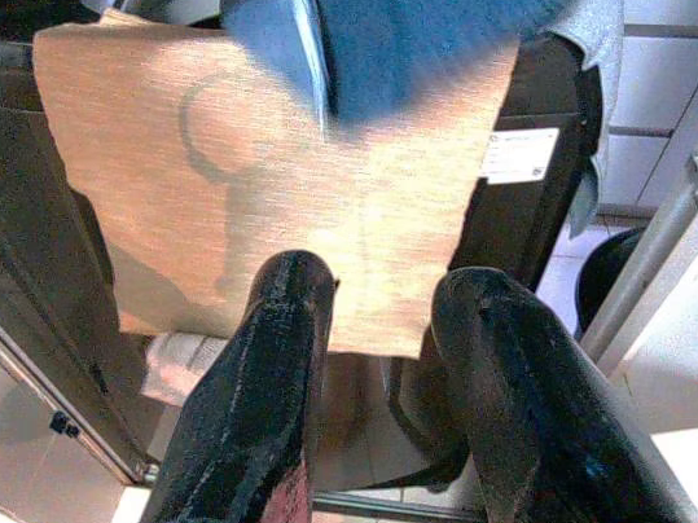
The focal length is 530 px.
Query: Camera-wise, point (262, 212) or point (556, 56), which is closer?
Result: Should be point (556, 56).
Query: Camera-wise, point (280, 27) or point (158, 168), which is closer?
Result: Should be point (280, 27).
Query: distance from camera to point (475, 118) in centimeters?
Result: It's about 35.5 cm away.
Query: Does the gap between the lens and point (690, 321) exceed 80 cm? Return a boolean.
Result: false
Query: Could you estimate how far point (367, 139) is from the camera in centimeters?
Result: Maybe 36.1 cm.
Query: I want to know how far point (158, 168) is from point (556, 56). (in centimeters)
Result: Around 29.8 cm, point to point.
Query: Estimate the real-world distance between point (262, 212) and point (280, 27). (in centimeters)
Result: Roughly 14.6 cm.
